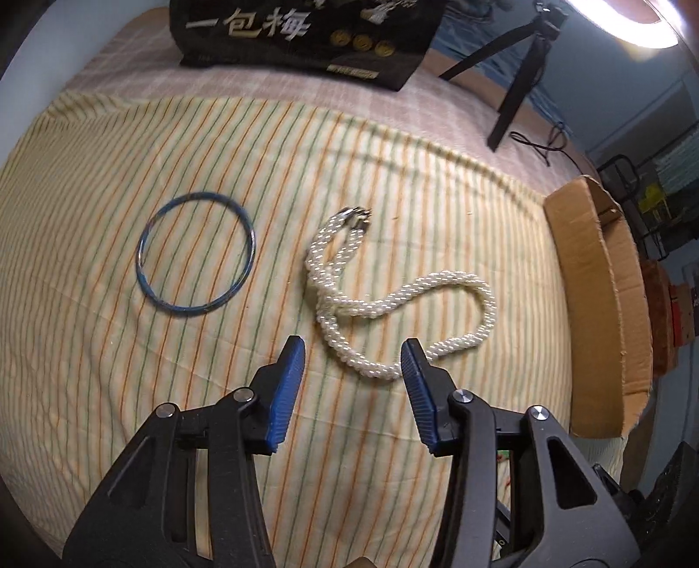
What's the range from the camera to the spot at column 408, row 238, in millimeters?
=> ~164 millimeters
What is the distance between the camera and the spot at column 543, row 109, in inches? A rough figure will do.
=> ~17 inches
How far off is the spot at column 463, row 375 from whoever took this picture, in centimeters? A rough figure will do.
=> ~15 centimeters
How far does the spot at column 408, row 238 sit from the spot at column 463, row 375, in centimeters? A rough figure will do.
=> ~9 centimeters
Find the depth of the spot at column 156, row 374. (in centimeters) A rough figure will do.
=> ~10 centimeters
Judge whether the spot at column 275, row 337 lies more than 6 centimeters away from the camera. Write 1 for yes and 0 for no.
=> 1
